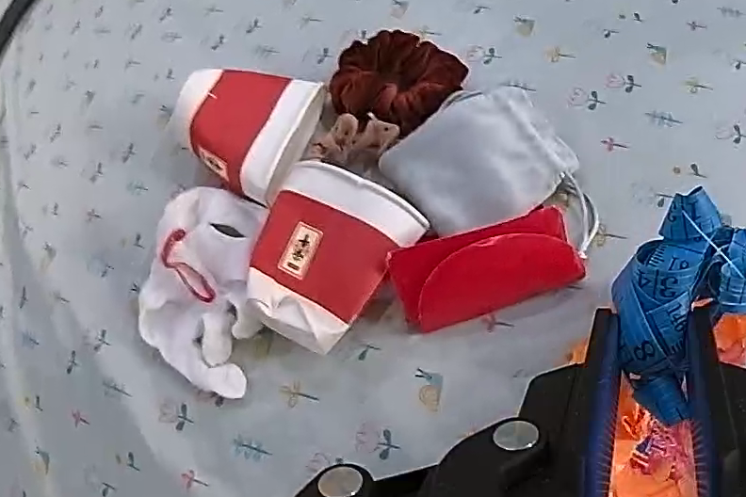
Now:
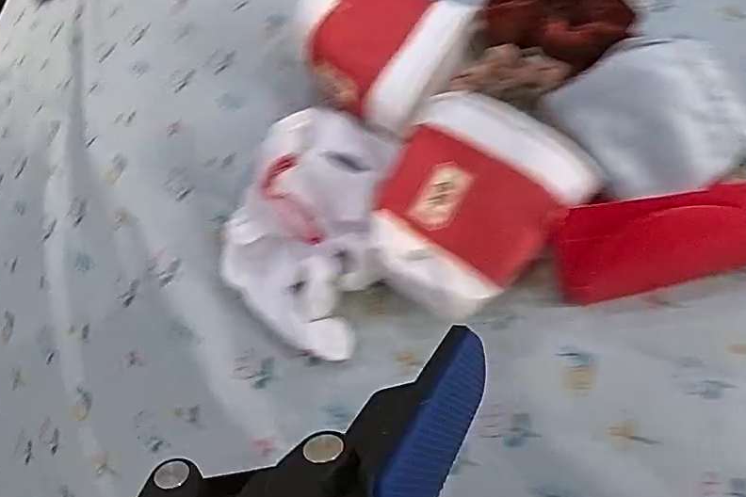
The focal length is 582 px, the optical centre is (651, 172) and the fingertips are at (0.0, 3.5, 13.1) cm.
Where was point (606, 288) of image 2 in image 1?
[441, 316]
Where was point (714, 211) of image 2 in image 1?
[525, 238]
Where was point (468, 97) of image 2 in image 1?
[319, 163]
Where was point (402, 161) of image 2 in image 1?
[266, 226]
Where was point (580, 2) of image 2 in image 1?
[415, 64]
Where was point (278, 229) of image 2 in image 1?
[178, 293]
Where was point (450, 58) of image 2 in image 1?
[306, 130]
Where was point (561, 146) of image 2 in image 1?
[394, 197]
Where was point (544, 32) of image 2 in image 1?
[383, 97]
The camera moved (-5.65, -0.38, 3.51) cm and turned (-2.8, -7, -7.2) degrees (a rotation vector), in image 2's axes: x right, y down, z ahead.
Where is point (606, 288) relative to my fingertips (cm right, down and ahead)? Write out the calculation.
In image 1: (441, 316)
Lens distortion: too large to triangulate
Depth ≈ 24.8 cm
Right of the camera = (x - centre x) × depth / focal length = (606 - 651) × 24.8 / 582 = -1.9 cm
Down from the camera = (y - centre y) × depth / focal length = (288 - 172) × 24.8 / 582 = 4.9 cm
Offset = (right, down, depth) - fingertips = (-1.9, 4.9, 24.8) - (0.0, 3.5, 13.1) = (-1.9, 1.4, 11.7) cm
Between the fingers? no
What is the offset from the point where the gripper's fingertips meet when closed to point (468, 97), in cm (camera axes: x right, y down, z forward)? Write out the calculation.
In image 1: (319, 163)
Lens distortion: too large to triangulate
Depth ≈ 25.3 cm
Right of the camera ≈ -8.3 cm
Down from the camera ≈ -3.4 cm
Offset = (right, down, depth) - fingertips = (-8.3, -3.4, 25.3) - (0.0, 3.5, 13.1) = (-8.3, -6.9, 12.2) cm
Between the fingers? no
